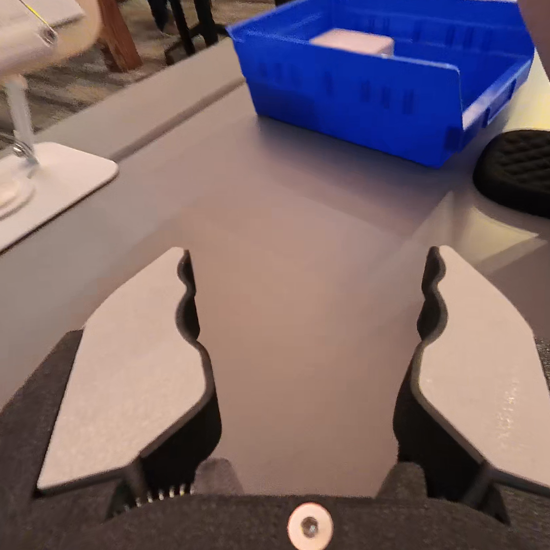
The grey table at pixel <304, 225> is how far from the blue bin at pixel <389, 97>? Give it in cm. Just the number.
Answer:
15.0
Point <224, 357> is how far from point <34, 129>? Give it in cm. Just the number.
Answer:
266.4
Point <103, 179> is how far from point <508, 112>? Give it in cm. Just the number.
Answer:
48.5
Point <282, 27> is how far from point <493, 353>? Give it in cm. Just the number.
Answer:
53.3
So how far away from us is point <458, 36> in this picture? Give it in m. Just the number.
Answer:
0.436
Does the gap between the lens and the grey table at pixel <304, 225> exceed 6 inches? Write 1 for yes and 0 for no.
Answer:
1
